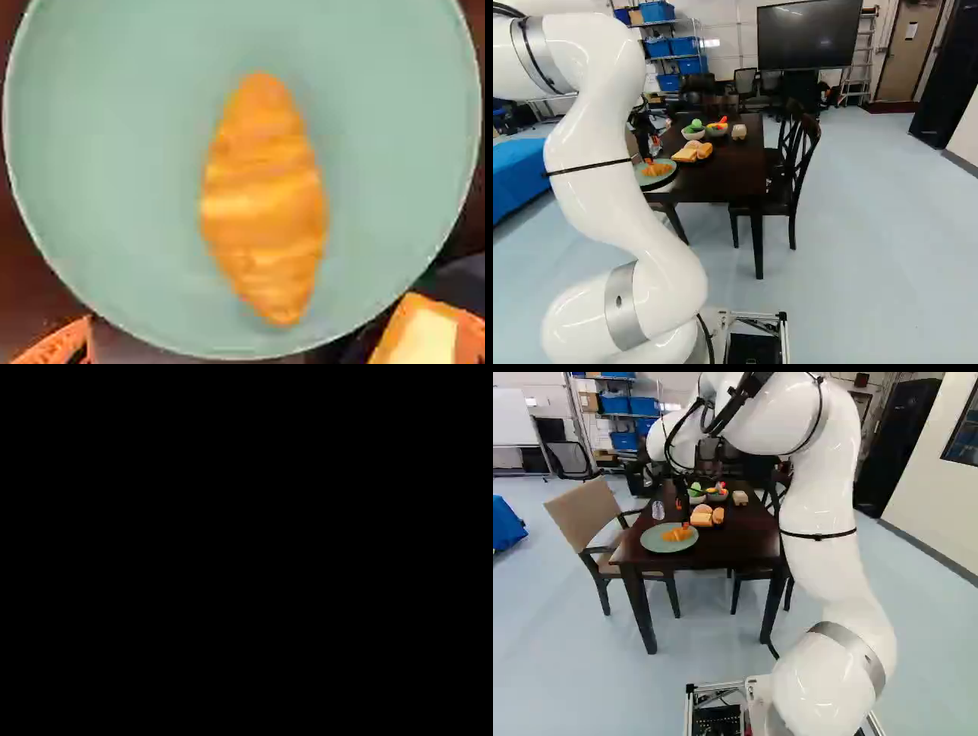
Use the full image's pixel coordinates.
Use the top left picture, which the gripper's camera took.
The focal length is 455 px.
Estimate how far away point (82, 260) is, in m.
0.24
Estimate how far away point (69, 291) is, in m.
0.26
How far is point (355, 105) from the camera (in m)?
0.25
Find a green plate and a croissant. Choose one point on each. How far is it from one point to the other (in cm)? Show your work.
Green plate: at (87, 48), depth: about 21.0 cm
Croissant: at (266, 200), depth: about 22.2 cm
Difference across the image: about 10.8 cm
Depth difference = 22.2 - 21.0 = 1.2 cm
Straight-line distance = sqrt(difference across the image^2 + depth difference^2) = sqrt(10.8^2 + 1.2^2) = 10.9 cm
